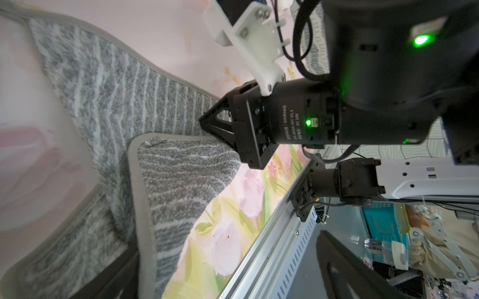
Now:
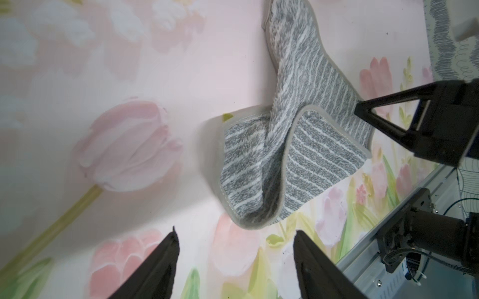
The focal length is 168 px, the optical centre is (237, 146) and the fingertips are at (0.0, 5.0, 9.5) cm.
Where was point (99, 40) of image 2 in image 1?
out of view
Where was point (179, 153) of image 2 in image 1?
[79, 173]
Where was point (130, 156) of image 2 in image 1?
[9, 190]
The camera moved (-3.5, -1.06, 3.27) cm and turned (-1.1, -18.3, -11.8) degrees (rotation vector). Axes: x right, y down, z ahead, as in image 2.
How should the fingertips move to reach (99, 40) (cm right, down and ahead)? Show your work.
Same point in image 1: out of view, so can't triangulate
Estimated depth ≈ 12.9 cm
Right of the camera ≈ -10.6 cm
Down from the camera ≈ -7.6 cm
Offset = (right, down, depth) − fingertips = (-10.6, -7.6, 12.9) − (0.0, 5.0, 9.5) = (-10.6, -12.6, 3.4) cm
Is that point where the fingertips would close? no
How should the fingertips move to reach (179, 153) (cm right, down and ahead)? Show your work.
Same point in image 1: (79, 173)
Lens distortion: small
With the camera's turn undone = (79, 173) rotated by (1.1, 18.3, 11.8) degrees = (157, 143)
Parallax in x = 157 − 179 = -22 px
Pixels from centre = 157 − 237 = -80 px
Depth = (focal length × move right − pixels from centre × move ahead) ÷ parallax = (168 × (-3.5) − (-80) × 3.27) ÷ (-22) = (-588 − (-261.6)) ÷ (-22) = -326.4 ÷ (-22) = 14.8 cm
Right of the camera = (x − centre x) × depth ÷ focal length = (179 − 237) × 14.8 ÷ 168 = -5.1 cm
Down from the camera = (y − centre y) × depth ÷ focal length = (153 − 146) × 14.8 ÷ 168 = 0.6 cm
Offset = (right, down, depth) − fingertips = (-5.1, 0.6, 14.8) − (0.0, 5.0, 9.5) = (-5.1, -4.4, 5.3) cm
Is that point where the fingertips would close? no
